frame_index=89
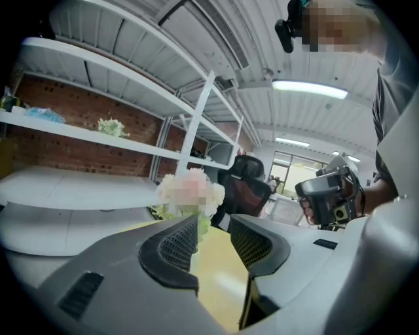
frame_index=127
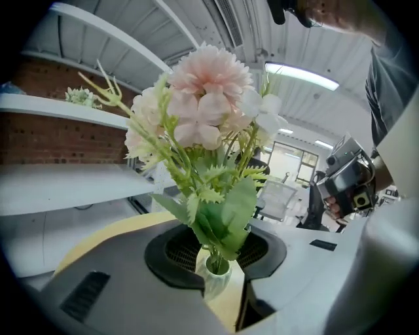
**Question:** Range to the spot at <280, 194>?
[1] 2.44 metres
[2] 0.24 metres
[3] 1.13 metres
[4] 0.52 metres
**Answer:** 3

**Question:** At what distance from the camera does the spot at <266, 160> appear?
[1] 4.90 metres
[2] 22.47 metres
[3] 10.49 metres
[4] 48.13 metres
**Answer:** 1

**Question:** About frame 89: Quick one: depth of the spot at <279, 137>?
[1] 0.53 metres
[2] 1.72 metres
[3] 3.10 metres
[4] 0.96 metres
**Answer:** 3

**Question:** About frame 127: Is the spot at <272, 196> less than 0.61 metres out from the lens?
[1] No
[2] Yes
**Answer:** 1

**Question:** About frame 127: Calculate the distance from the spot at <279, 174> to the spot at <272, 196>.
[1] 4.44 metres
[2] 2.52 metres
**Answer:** 1

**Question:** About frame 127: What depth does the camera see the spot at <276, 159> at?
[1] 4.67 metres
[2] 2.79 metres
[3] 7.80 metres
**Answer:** 1

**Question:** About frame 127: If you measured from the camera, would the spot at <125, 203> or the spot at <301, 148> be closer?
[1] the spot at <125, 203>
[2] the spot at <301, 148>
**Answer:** 1

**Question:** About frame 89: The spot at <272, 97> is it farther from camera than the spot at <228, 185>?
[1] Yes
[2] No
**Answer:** 1

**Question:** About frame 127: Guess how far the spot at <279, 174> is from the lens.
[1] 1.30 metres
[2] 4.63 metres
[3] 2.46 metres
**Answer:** 2

